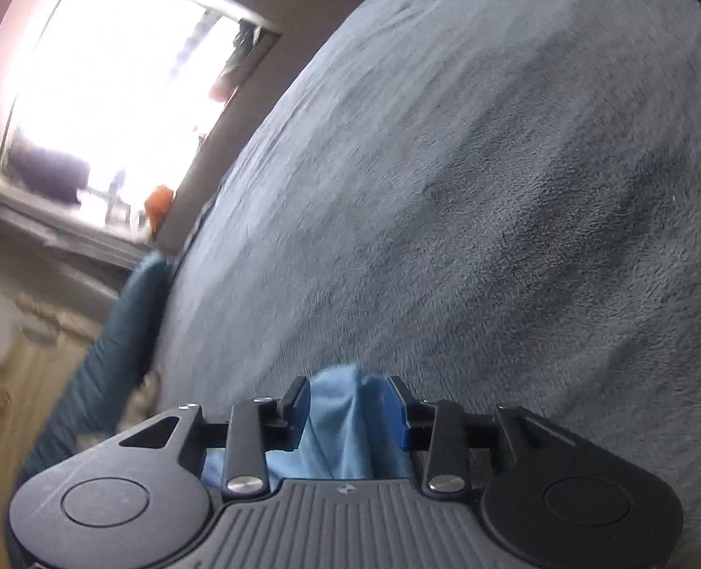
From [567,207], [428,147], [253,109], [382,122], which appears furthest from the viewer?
[253,109]

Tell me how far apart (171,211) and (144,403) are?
4.396 feet

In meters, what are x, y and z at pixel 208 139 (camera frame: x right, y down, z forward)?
(-0.706, -0.740, 1.522)

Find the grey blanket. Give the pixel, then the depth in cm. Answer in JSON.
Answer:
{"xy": [489, 194], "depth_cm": 15.6}

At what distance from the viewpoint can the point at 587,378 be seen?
90mm

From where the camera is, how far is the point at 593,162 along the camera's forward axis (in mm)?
112

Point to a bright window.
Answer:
(109, 92)

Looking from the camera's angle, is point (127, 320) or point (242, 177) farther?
point (127, 320)

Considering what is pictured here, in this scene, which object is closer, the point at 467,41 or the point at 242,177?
the point at 467,41

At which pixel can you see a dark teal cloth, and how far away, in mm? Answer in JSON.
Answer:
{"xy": [119, 346], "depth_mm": 887}

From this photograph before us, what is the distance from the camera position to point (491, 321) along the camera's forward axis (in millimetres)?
130

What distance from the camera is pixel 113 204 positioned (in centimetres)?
196.1

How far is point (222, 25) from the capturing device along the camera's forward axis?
60.15 inches

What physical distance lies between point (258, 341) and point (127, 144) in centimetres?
231.7

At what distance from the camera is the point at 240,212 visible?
1.908ft

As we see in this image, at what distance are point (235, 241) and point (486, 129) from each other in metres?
0.437

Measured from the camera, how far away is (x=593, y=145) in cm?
11.4

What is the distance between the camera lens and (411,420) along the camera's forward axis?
0.290 ft

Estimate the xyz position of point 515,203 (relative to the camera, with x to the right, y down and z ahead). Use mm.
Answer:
(75, -37, 140)

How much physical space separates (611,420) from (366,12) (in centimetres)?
87.4
